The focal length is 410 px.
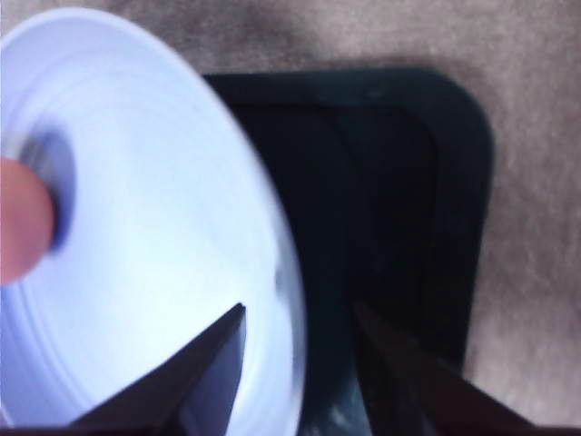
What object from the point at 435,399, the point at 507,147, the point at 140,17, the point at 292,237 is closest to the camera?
the point at 435,399

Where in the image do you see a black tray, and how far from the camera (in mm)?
[390, 182], 116 mm

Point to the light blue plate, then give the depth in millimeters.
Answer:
(164, 228), 158 millimeters

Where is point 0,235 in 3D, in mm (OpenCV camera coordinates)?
(-126, 8, 175)

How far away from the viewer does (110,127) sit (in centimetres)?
16.1

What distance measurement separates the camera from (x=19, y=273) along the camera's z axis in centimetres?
18.4

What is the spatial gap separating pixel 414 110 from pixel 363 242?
0.040 m

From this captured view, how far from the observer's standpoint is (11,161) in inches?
7.15

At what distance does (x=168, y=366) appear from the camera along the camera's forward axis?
0.084 metres

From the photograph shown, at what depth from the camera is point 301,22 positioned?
0.126 meters

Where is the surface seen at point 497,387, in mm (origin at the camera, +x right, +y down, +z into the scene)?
(56, 48, 115)

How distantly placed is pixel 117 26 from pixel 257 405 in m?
0.129

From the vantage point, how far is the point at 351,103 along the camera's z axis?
11.6cm

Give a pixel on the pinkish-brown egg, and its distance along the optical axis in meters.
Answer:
(23, 219), 0.179 meters

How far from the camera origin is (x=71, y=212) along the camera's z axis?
0.186 meters

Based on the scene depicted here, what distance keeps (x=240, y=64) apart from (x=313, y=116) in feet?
0.113

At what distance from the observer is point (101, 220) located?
0.177 m

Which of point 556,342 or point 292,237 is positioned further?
point 292,237

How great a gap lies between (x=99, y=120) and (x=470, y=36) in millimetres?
135

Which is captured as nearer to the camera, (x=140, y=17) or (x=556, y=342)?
(x=556, y=342)
